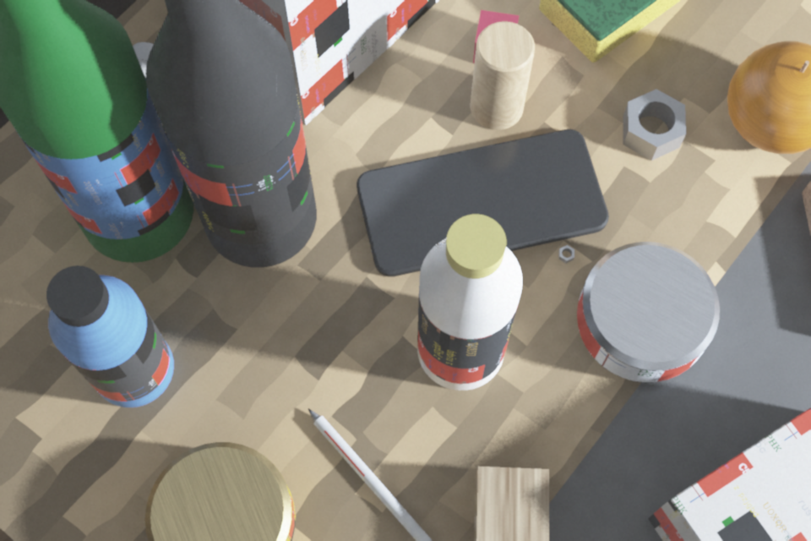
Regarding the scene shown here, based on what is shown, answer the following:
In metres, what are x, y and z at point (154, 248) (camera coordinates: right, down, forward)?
(-0.163, -0.014, 0.753)

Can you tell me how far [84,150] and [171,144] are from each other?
46 millimetres

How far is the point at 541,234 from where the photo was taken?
2.504 ft

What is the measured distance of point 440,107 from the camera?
807 mm

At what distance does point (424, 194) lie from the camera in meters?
0.774

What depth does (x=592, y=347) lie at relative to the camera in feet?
2.385

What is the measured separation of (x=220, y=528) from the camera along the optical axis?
667 millimetres

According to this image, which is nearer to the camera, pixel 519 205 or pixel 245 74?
pixel 245 74

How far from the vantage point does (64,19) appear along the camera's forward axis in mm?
558

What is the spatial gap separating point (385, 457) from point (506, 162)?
8.46 inches

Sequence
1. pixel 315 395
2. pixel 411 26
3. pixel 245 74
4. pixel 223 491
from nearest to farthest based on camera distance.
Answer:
pixel 245 74 < pixel 223 491 < pixel 315 395 < pixel 411 26

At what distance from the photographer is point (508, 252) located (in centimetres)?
62.4

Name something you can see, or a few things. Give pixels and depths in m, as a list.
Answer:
- phone (487, 182): 0.777 m
- bottle (467, 303): 0.605 m

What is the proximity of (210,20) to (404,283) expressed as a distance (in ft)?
0.883

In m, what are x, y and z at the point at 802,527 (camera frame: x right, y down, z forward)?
(0.218, 0.141, 0.638)

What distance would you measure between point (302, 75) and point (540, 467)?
290mm

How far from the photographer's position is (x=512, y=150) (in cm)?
78.6

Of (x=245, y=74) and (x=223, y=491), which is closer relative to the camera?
(x=245, y=74)
